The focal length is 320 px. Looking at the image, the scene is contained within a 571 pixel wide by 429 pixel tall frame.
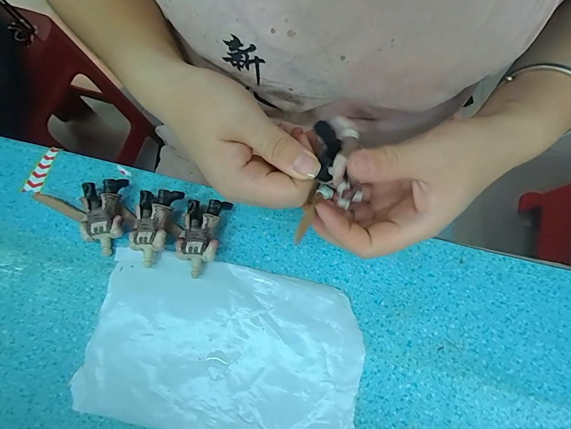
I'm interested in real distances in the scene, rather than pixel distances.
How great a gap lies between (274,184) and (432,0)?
122 millimetres

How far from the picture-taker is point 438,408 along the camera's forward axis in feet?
0.713

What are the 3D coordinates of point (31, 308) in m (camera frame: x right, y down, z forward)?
(-0.195, 0.072, 0.244)

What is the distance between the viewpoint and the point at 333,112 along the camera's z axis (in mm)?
252

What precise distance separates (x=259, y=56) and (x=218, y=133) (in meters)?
0.060

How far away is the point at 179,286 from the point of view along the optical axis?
24.9 centimetres

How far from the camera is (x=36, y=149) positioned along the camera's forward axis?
292 mm

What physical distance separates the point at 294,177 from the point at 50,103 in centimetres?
74.5

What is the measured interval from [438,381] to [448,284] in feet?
0.227

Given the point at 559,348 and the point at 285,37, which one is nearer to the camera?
the point at 285,37

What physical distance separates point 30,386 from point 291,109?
27.5 cm

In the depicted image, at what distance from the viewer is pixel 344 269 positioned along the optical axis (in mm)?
252

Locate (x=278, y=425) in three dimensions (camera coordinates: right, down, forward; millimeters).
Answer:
(-5, 143, 215)

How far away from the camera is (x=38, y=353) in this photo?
0.767 feet

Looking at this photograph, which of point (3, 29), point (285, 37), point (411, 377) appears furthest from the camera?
point (3, 29)

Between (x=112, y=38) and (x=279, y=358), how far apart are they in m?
0.263

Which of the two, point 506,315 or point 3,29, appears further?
point 3,29

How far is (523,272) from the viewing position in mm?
246

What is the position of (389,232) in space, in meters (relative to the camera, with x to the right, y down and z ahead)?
(0.064, 0.011, 0.197)

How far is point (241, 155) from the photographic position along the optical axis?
0.612 feet

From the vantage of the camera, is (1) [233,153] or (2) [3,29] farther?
(2) [3,29]

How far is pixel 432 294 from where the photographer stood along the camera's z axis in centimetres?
24.2

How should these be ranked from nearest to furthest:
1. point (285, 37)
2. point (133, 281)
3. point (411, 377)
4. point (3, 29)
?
point (285, 37) → point (411, 377) → point (133, 281) → point (3, 29)
